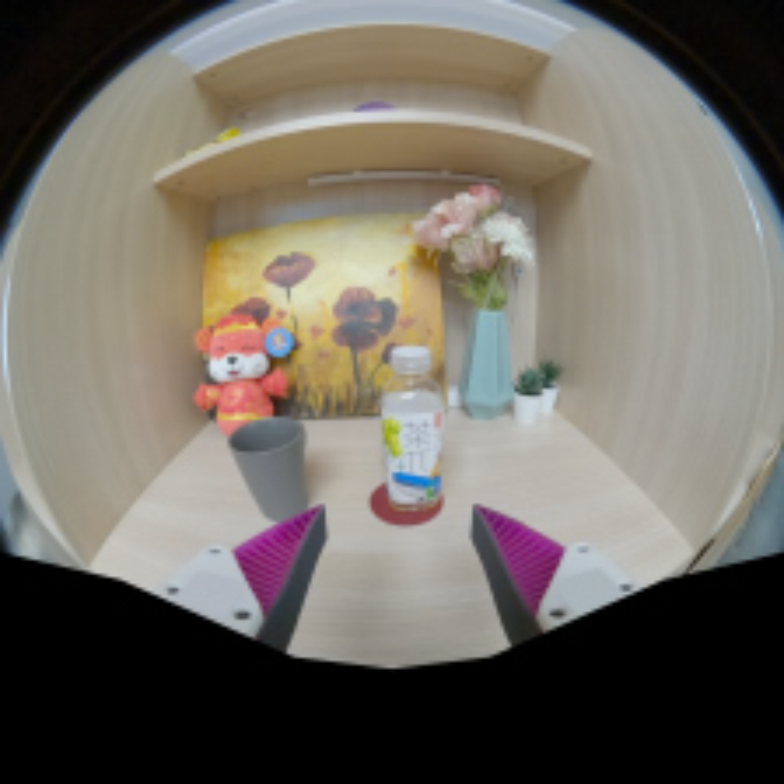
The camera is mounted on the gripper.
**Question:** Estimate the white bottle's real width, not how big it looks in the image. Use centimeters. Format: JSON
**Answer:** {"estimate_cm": 5.9}

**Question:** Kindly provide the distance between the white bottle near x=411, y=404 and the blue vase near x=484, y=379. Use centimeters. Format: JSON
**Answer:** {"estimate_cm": 27.5}

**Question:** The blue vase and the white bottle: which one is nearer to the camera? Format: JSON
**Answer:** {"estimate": "white bottle"}

